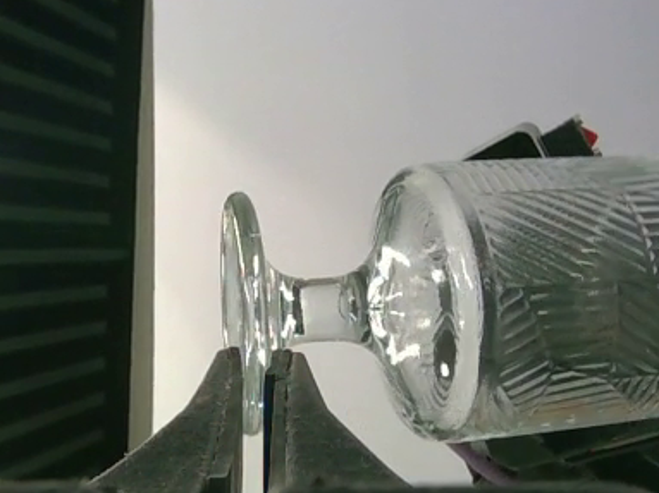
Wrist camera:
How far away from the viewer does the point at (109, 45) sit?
2.88 m
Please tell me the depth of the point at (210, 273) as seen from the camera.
0.92 m
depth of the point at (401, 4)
0.82 m
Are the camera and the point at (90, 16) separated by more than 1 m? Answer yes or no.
Yes
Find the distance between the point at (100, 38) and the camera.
2.84 m
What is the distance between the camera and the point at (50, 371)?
2.62 m
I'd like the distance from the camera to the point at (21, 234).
2.47 m
